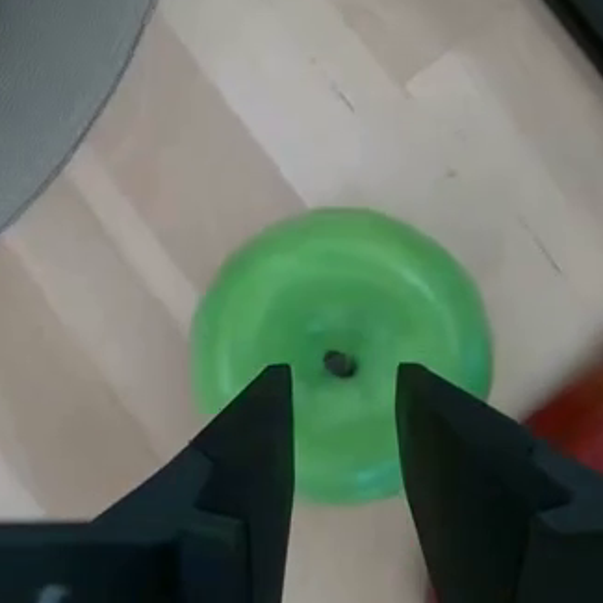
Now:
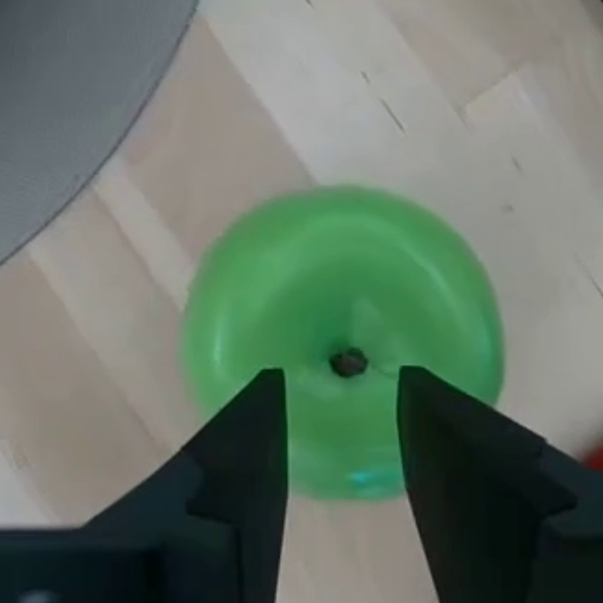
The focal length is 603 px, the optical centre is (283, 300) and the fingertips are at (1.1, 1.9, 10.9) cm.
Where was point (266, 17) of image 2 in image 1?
[222, 13]
